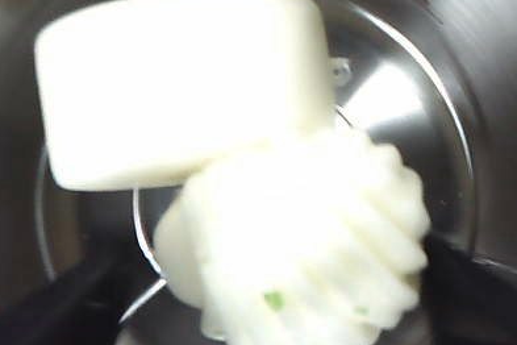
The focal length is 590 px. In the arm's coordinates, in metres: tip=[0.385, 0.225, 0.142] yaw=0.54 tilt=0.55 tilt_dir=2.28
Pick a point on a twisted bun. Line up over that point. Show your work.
Twisted bun: pixel (296, 248)
Where the gripper would land: (279, 256)
Error right in the image ≈ 0.005 m
Error up in the image ≈ 0.003 m
Image right, in the arm's axes = (cos(yaw), sin(yaw)) = (cos(0.54), sin(0.54)) = (0.858, 0.514)
Image up, in the arm's axes = (-sin(yaw), cos(yaw)) = (-0.514, 0.858)
Move = error right × image right + error up × image up = 0.005 × (0.858, 0.514) + 0.003 × (-0.514, 0.858) = (0.003, 0.005) m
Target = tip + move = (0.385, 0.225) + (0.003, 0.005) = (0.388, 0.230) m
Length of the move = √(0.003² + 0.005²) = 0.006 m
Lined up before moving (within 0.02 m)? 0.006 < 0.02, so yes
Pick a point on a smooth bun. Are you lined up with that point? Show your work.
Smooth bun: pixel (178, 83)
Where the gripper would land: (279, 256)
Error right in the image ≈ -0.016 m
Error up in the image ≈ 0.031 m
Image right, in the arm's axes = (cos(yaw), sin(yaw)) = (cos(0.54), sin(0.54)) = (0.858, 0.514)
Image up, in the arm's axes = (-sin(yaw), cos(yaw)) = (-0.514, 0.858)
Move = error right × image right + error up × image up = -0.016 × (0.858, 0.514) + 0.031 × (-0.514, 0.858) = (-0.030, 0.018) m
Target = tip + move = (0.385, 0.225) + (-0.030, 0.018) = (0.355, 0.243) m
Length of the move = √((-0.030)² + 0.018²) = 0.035 m
Lined up (within 0.02 m)? 0.035 ≥ 0.02, so no
